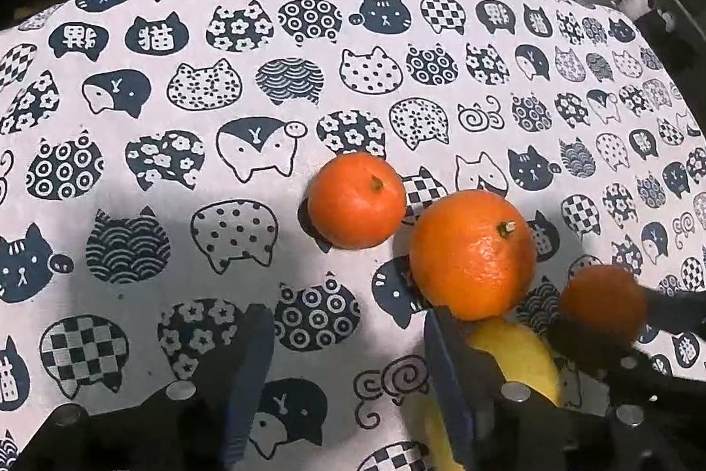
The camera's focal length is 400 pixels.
**Question:** Which of the bigger orange at (x=473, y=258) or the small orange at (x=357, y=195) could be slid left, as the camera sees it, without getting any closer to the other?
**Answer:** The small orange.

**Question:** Suppose the small orange at (x=357, y=195) leans over sideways onto the bigger orange at (x=473, y=258). Which side of the small orange at (x=357, y=195) should be propped, left or right, camera's view?
**Answer:** Right.

